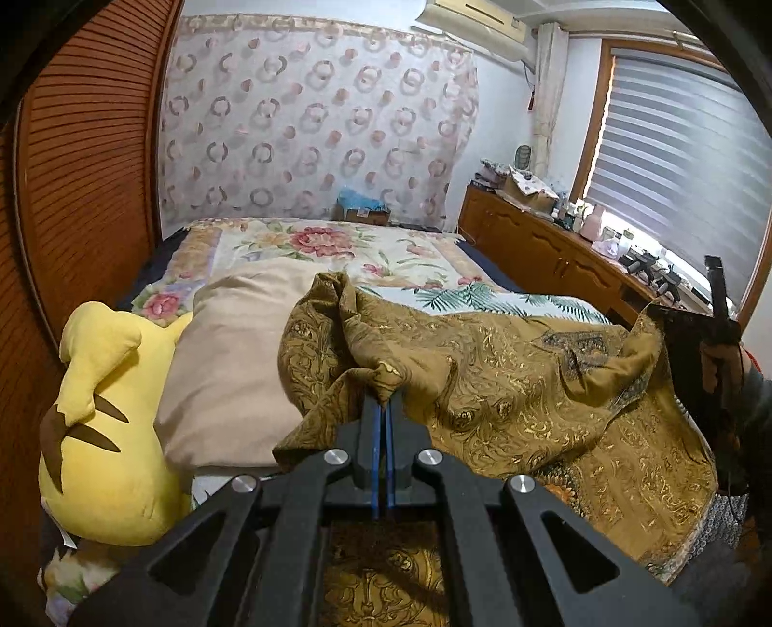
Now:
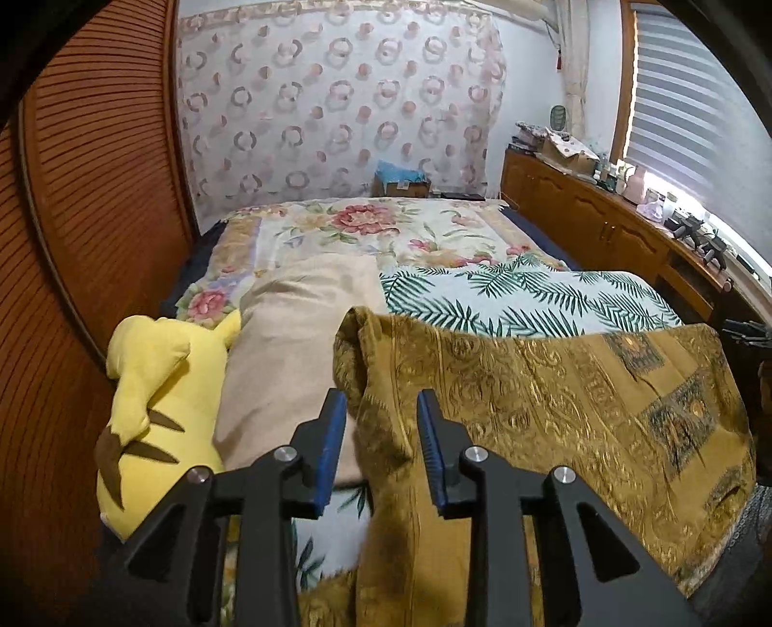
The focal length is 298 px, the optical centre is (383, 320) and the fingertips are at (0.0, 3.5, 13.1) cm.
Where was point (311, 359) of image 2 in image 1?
[258, 346]
